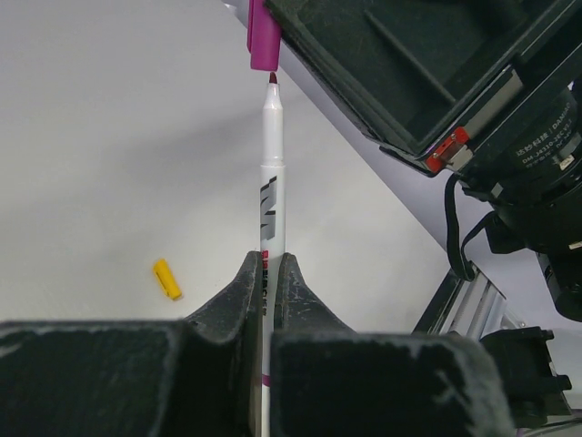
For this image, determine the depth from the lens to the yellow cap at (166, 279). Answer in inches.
13.6 in
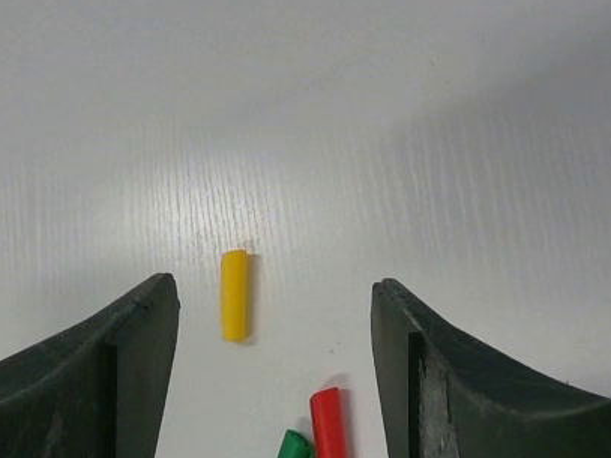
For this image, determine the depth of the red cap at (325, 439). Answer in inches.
9.7 in
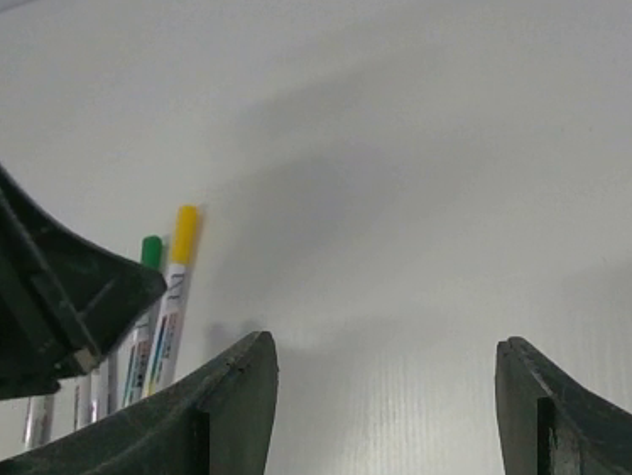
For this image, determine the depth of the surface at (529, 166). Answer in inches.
14.0 in
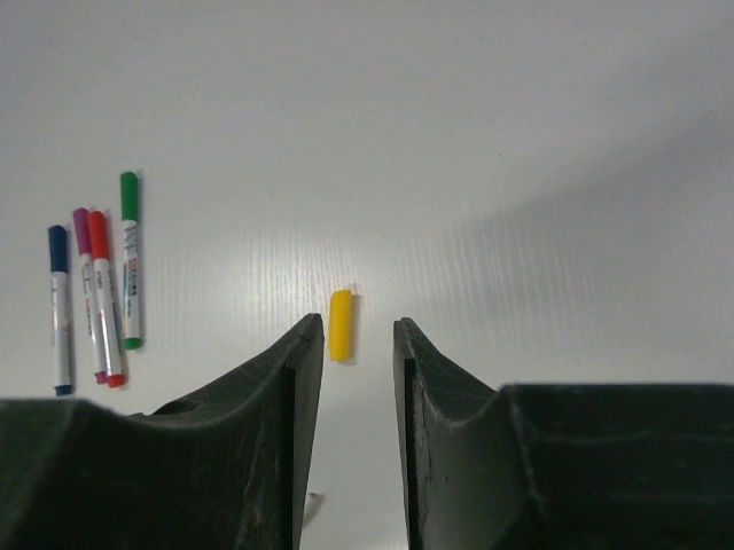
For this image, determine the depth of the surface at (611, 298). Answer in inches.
8.8 in
